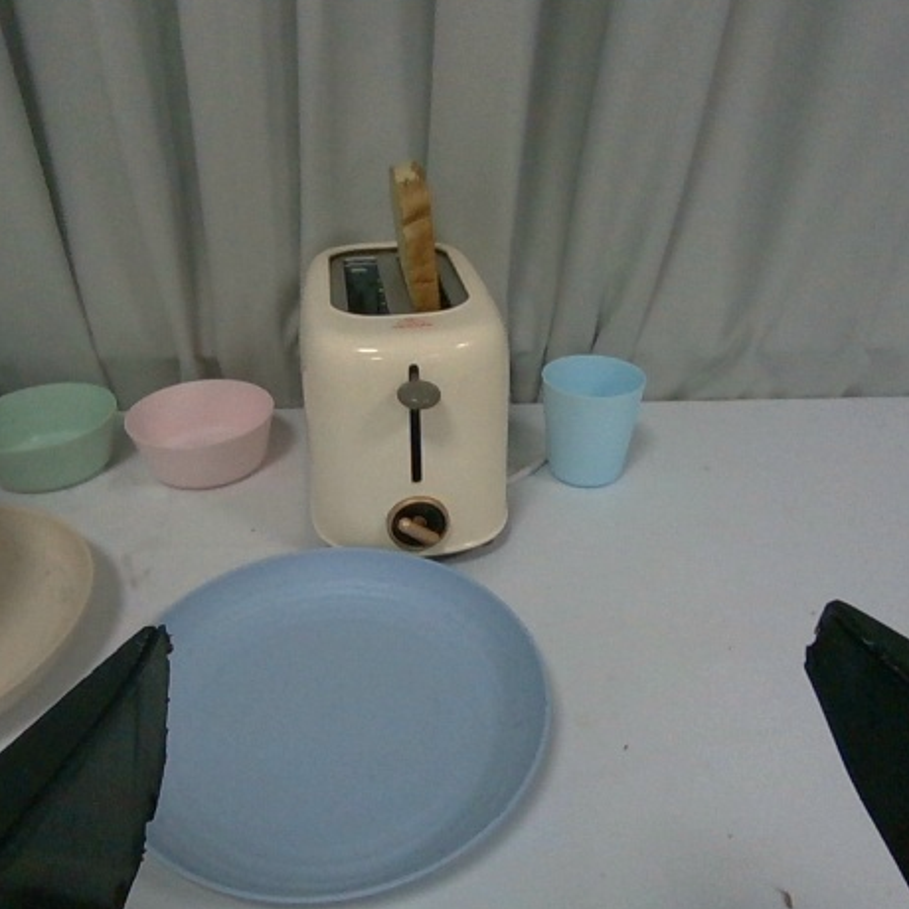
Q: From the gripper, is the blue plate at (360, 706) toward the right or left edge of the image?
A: Left
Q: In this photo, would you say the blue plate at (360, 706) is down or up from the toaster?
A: Down
